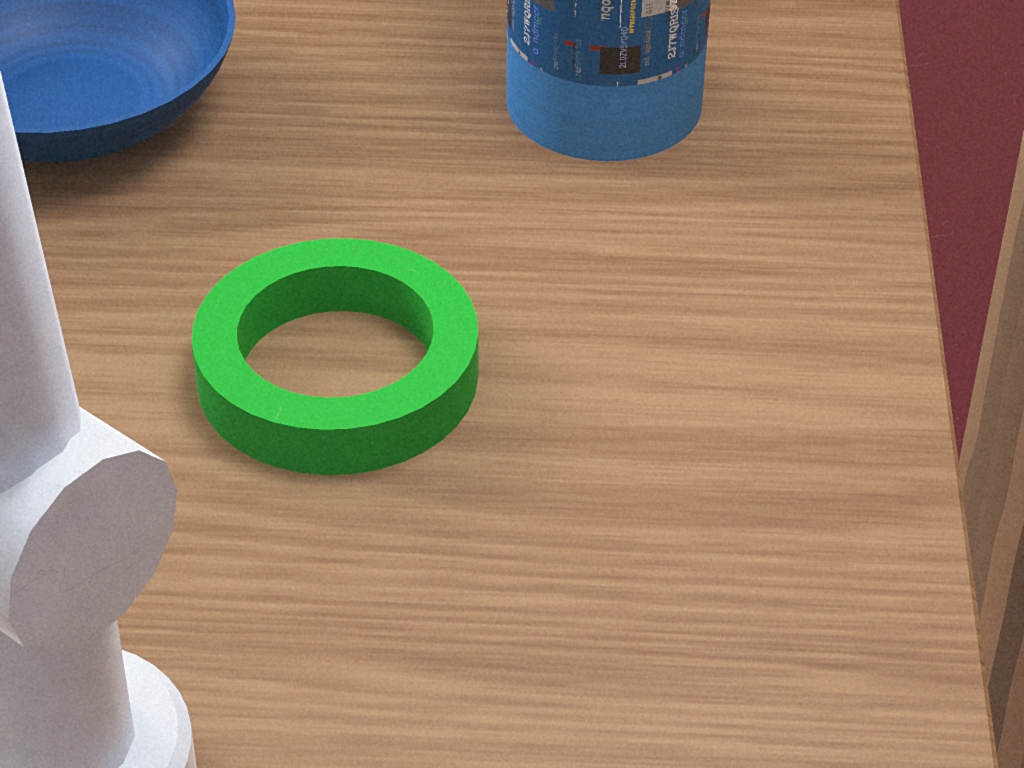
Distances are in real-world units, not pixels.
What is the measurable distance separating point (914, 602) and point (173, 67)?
42.7 centimetres

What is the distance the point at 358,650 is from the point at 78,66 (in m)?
0.369

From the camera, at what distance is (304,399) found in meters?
0.893

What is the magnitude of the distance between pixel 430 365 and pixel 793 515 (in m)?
0.148

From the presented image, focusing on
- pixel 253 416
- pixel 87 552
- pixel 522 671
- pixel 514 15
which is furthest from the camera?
pixel 514 15

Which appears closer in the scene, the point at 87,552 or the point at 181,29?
the point at 87,552

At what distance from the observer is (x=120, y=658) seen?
2.409ft

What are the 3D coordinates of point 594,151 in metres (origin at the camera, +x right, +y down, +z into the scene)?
(0.036, -0.101, 1.036)

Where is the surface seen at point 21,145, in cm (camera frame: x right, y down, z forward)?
(-20.3, -9.9, 98.6)

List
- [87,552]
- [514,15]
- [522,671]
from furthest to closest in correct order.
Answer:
1. [514,15]
2. [522,671]
3. [87,552]

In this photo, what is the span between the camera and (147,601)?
85.1cm

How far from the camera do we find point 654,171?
1034mm

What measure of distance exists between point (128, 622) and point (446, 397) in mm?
147

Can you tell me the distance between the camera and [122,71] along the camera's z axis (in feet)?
3.533

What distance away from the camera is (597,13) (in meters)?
0.987

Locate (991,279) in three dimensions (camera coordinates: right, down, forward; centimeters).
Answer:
(48.1, -10.5, 239.1)

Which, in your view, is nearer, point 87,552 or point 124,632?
point 87,552

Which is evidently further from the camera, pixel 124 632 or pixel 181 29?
pixel 181 29

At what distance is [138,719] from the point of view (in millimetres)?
768

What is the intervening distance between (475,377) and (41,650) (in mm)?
290

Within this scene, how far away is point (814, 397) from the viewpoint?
3.056ft

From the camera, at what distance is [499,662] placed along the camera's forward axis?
832 millimetres

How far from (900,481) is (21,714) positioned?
351 millimetres
